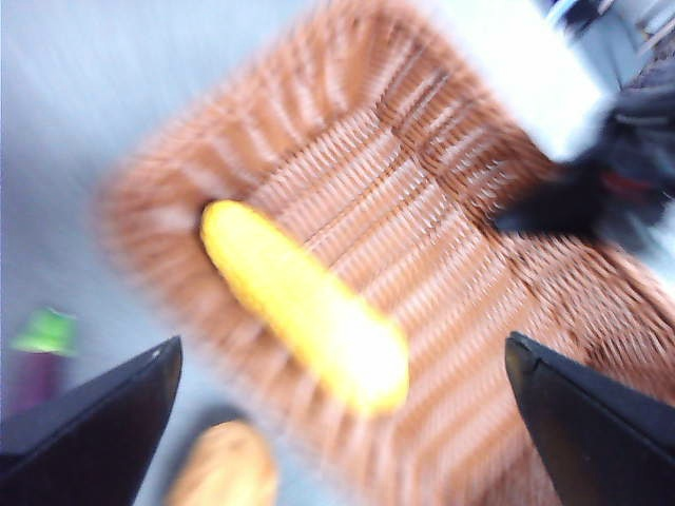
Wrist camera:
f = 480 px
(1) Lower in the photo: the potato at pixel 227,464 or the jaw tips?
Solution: The potato at pixel 227,464
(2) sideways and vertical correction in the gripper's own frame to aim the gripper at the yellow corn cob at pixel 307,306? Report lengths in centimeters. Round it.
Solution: Left 2 centimeters, down 6 centimeters
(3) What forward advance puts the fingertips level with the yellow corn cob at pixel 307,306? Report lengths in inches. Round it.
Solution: 5 inches
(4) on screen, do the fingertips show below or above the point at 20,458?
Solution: Above
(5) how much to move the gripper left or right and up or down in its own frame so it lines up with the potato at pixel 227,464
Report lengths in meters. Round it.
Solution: Left 0.07 meters, down 0.14 meters
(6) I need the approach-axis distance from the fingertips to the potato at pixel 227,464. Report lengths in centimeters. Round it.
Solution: 10 centimeters
